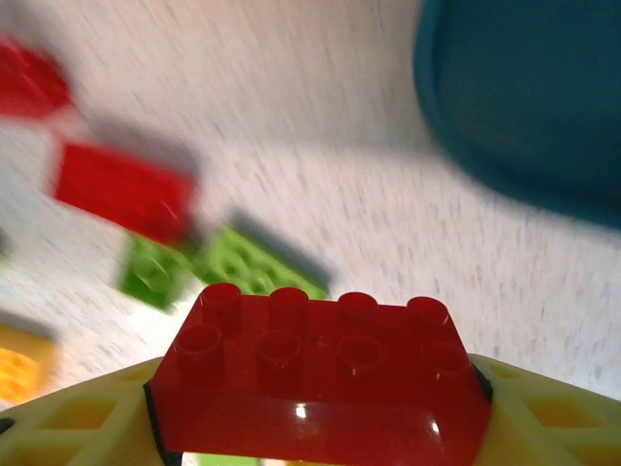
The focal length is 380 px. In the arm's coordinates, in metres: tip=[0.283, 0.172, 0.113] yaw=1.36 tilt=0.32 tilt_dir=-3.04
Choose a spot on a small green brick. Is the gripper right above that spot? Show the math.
Small green brick: at (156, 276)
Spot straight below the gripper: (317, 378)
Gap right in the picture ≈ -0.086 m
Gap up in the picture ≈ 0.002 m
Picture right, in the arm's axes = (cos(yaw), sin(yaw)) = (cos(1.36), sin(1.36)) = (0.209, 0.978)
Picture up, in the arm's axes = (-sin(yaw), cos(yaw)) = (-0.978, 0.209)
Move = gap right × picture right + gap up × picture up = -0.086 × (0.209, 0.978) + 0.002 × (-0.978, 0.209) = (-0.020, -0.084) m
Goal = tip + move = (0.283, 0.172) + (-0.020, -0.084) = (0.263, 0.088) m
Length of the move = √((-0.020)² + (-0.084)²) = 0.086 m
Lined up (within 0.02 m)? 0.086 ≥ 0.02, so no
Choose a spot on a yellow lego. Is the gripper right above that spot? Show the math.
Yellow lego: at (26, 353)
Spot straight below the gripper: (317, 378)
Gap right in the picture ≈ -0.170 m
Gap up in the picture ≈ -0.045 m, after correcting for the viewing angle (in raw pixels, the point is above the landing spot)
Picture right, in the arm's axes = (cos(yaw), sin(yaw)) = (cos(1.36), sin(1.36)) = (0.209, 0.978)
Picture up, in the arm's axes = (-sin(yaw), cos(yaw)) = (-0.978, 0.209)
Move = gap right × picture right + gap up × picture up = -0.170 × (0.209, 0.978) + (-0.045) × (-0.978, 0.209) = (0.008, -0.176) m
Goal = tip + move = (0.283, 0.172) + (0.008, -0.176) = (0.291, -0.004) m
Length of the move = √(0.008² + (-0.176)²) = 0.176 m
Lined up (within 0.02 m)? 0.176 ≥ 0.02, so no
